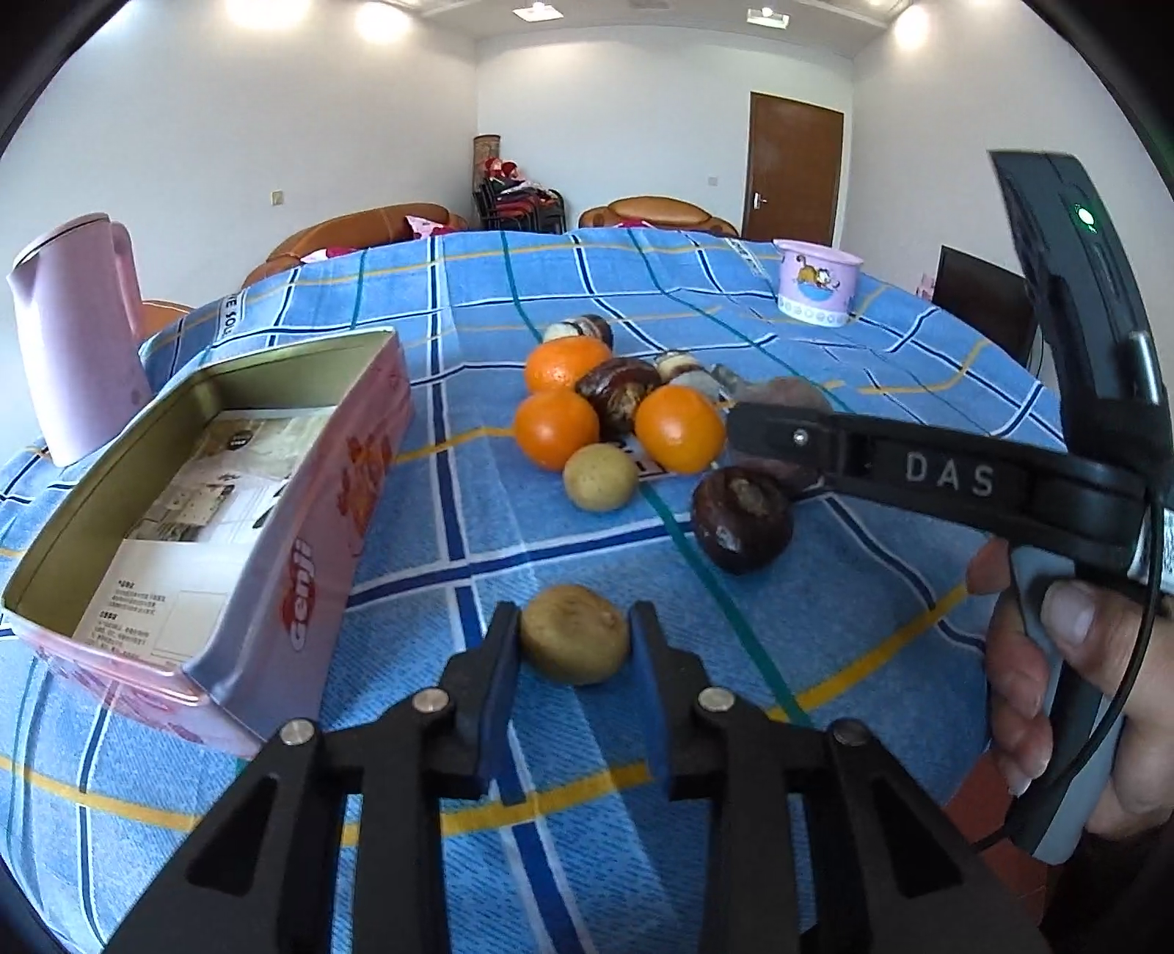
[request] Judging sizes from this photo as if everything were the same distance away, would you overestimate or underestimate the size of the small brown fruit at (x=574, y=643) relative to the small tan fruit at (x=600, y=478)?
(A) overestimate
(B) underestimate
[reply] A
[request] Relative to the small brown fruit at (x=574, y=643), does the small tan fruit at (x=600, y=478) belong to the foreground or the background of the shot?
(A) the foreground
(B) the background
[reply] B
